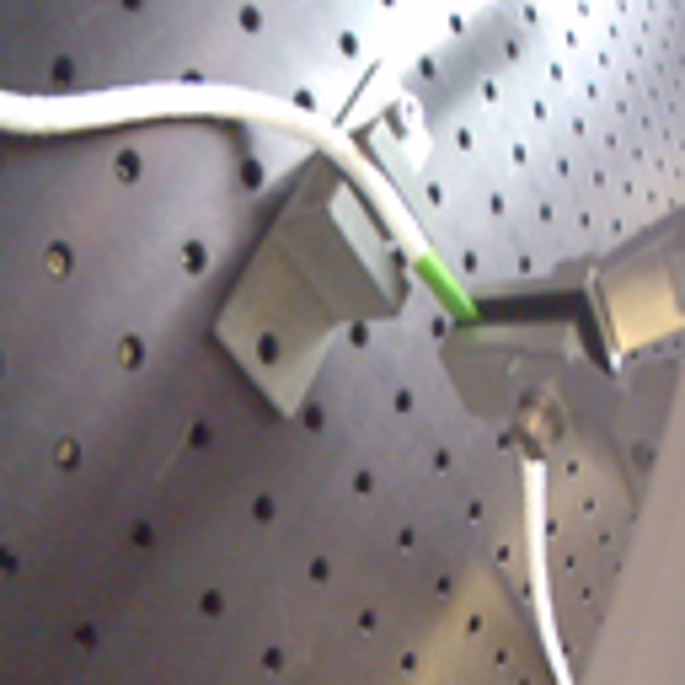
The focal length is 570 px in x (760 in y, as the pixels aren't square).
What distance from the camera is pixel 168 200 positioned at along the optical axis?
0.137 meters

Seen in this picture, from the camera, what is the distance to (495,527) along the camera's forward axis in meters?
0.215

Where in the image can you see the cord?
[163,104]

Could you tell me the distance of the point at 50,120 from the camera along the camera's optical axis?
0.372ft

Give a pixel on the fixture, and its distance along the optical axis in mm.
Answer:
(302, 275), 157 mm

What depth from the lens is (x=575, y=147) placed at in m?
0.247

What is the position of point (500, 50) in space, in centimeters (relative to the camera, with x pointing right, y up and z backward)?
(6.3, 9.1, -21.3)

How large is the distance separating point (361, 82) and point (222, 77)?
0.048m

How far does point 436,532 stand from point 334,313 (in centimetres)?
7.6

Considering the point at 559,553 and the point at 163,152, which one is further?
the point at 559,553

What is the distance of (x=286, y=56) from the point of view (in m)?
0.156

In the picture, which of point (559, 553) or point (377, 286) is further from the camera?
point (559, 553)

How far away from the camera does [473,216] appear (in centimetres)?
20.4

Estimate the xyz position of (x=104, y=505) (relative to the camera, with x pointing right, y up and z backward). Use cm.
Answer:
(-6.0, -3.0, -12.9)

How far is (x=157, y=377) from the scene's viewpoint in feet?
0.450

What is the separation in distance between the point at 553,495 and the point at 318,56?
0.172m

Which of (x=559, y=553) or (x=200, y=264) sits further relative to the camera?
(x=559, y=553)

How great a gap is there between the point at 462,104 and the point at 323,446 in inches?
4.27

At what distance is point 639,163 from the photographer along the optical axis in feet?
0.951
